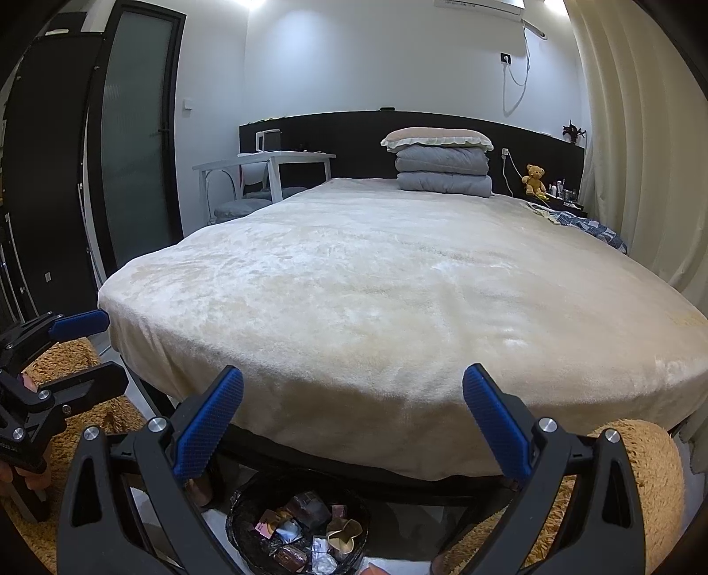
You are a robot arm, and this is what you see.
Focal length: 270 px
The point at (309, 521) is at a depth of 15.5 inches.
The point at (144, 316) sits 11.9 inches from the camera.
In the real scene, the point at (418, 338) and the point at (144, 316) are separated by 14.3 inches, point to point.
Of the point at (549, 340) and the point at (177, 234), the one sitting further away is the point at (177, 234).
